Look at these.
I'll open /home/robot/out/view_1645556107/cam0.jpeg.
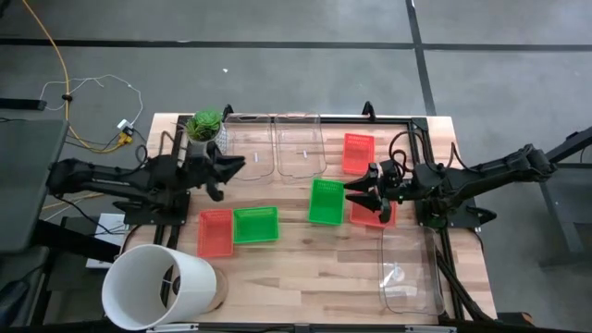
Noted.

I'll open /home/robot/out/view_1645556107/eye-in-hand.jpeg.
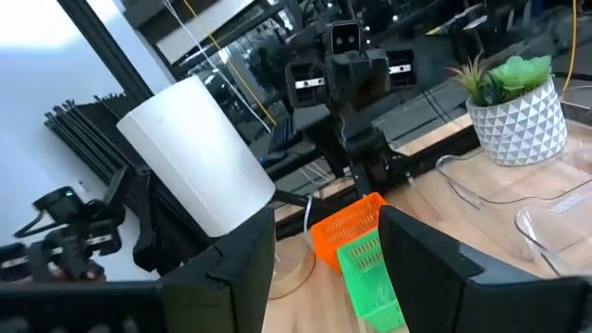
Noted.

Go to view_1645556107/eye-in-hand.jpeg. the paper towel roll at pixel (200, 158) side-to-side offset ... left 17.3 centimetres
